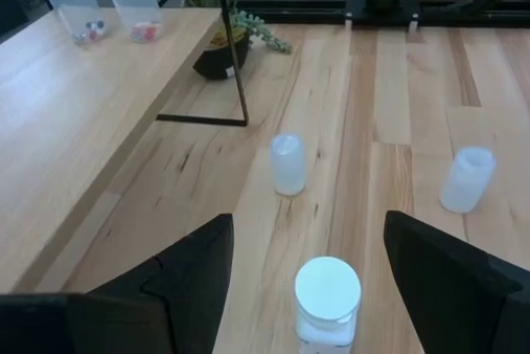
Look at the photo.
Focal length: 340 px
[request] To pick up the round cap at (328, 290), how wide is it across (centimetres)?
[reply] 3.8
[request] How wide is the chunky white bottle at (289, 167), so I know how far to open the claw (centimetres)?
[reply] 3.2
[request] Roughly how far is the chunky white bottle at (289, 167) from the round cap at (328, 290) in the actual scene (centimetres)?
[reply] 14.8
